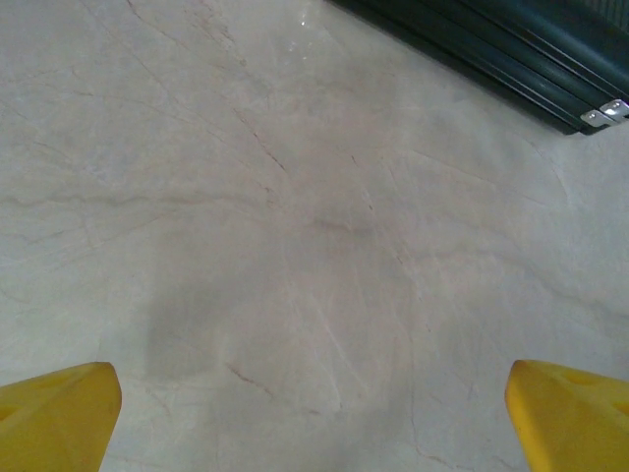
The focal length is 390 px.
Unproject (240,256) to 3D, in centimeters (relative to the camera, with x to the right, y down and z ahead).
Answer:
(-3.2, 0.9, 18.2)

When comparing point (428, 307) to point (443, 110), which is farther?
point (443, 110)

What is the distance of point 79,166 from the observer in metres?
0.167

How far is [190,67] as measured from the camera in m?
0.191

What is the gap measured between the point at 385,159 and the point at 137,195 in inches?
5.13

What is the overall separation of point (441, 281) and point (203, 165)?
140 mm

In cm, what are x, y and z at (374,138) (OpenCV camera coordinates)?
(3.7, -5.6, 21.7)

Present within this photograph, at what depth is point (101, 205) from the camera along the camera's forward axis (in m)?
0.167

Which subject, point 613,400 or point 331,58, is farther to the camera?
point 331,58

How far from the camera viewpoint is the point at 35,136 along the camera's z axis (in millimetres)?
164

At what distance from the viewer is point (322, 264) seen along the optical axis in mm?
194

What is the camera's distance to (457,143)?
235 mm

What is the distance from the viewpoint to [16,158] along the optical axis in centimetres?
16.0

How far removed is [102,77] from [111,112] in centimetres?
1.8

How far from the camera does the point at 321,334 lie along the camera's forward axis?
0.615ft

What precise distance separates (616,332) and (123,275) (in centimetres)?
29.6

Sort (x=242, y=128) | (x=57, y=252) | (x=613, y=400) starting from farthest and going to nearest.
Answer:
(x=242, y=128) → (x=57, y=252) → (x=613, y=400)
